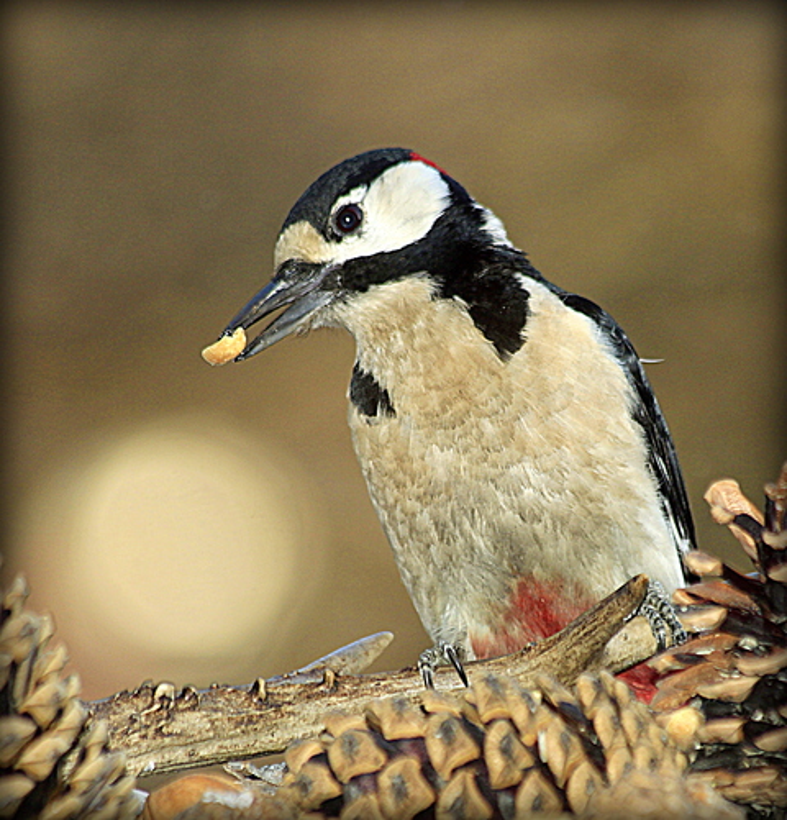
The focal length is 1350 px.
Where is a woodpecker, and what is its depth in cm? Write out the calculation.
Location: (477, 404)
Edges: (330, 173), (595, 601)
Span in pixels = sqrt((595 - 330)^2 + (601 - 173)^2) = 503 px
Actual span: about 10.5 cm
Distance = focal length * actual span / span in pixels = 1350 * 10.5 / 503 = 28.2 cm
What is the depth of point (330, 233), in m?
0.284
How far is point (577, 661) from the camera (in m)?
0.198
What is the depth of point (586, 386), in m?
0.278
